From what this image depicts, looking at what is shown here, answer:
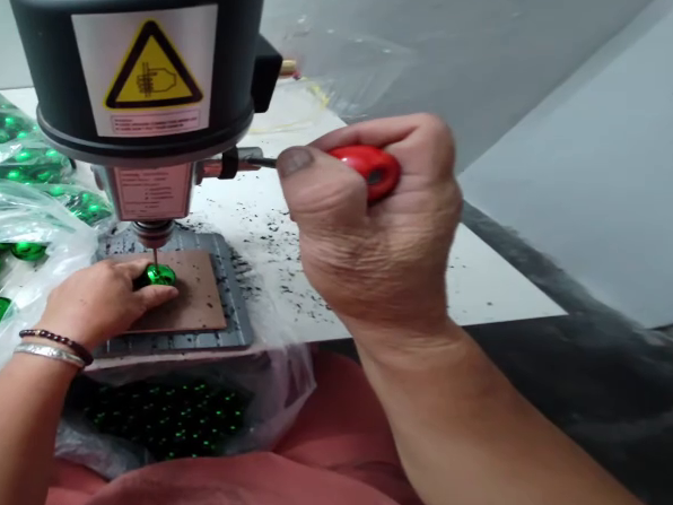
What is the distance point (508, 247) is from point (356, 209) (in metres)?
1.623

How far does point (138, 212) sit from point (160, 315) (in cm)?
17.5

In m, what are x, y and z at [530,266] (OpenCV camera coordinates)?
(0.545, 0.047, 1.582)

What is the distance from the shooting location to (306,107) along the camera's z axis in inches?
27.40

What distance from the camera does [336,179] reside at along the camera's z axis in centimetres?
13.3

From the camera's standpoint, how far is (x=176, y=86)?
3.71 inches

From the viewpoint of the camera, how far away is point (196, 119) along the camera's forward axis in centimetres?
10.9

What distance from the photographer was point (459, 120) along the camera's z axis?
132.2 centimetres

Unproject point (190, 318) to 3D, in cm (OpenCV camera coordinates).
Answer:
(-11.9, 8.2, 31.3)

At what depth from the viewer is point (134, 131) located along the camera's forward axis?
99 millimetres

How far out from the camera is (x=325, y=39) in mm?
712

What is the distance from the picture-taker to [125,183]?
0.149 metres

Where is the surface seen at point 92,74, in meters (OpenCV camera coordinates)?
(-0.063, -0.069, 0.080)

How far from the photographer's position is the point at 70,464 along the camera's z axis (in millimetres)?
337
